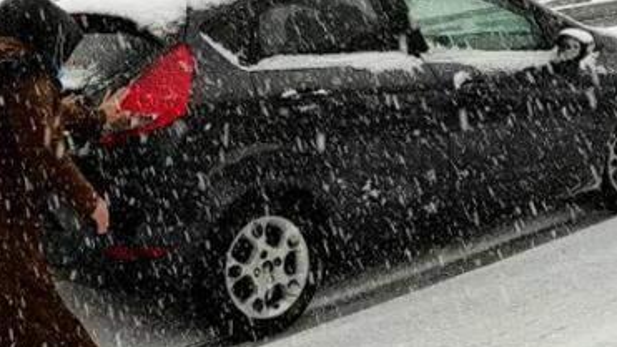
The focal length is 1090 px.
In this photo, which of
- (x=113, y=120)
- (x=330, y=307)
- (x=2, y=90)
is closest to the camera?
(x=2, y=90)

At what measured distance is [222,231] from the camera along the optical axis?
463 cm

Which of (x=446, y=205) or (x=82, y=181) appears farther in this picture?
(x=446, y=205)

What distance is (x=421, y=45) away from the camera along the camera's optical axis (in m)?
5.55

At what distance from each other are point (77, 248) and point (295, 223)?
985mm

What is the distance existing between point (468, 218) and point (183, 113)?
6.33ft

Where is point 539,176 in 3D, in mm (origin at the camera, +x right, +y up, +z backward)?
(1250, -19, -6019)

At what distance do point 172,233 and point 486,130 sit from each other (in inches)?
79.0

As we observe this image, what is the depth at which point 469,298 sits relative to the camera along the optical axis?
5.34 meters

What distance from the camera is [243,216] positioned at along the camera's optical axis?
4.69 m

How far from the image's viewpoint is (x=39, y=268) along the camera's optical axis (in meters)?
3.83

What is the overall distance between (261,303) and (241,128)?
80cm

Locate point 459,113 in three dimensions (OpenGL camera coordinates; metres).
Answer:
(0.77, 0.30, -5.63)

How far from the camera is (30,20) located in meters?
3.75

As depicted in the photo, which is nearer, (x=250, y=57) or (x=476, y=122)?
(x=250, y=57)

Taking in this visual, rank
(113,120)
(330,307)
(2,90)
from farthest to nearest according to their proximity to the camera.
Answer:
1. (330,307)
2. (113,120)
3. (2,90)

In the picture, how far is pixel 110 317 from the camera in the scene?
17.2 feet

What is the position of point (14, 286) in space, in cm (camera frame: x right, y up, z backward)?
(-103, -40, -376)

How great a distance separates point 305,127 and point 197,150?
61cm

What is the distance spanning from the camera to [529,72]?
601 centimetres

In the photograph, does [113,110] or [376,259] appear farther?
[376,259]

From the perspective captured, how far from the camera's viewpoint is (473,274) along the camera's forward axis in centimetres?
568

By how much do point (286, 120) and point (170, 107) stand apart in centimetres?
61
